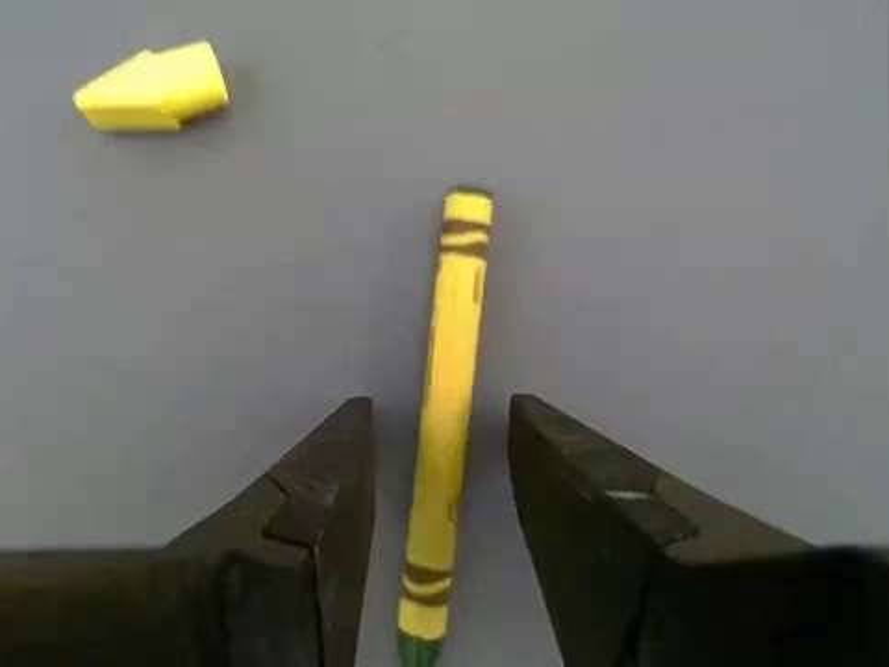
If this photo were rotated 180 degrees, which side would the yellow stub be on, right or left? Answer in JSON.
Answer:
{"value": "right"}
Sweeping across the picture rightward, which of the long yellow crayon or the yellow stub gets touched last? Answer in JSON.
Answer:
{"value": "the long yellow crayon"}
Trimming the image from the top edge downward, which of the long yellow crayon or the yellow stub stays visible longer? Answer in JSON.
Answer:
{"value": "the long yellow crayon"}
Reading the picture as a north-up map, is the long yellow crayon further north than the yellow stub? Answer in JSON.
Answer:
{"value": "no"}
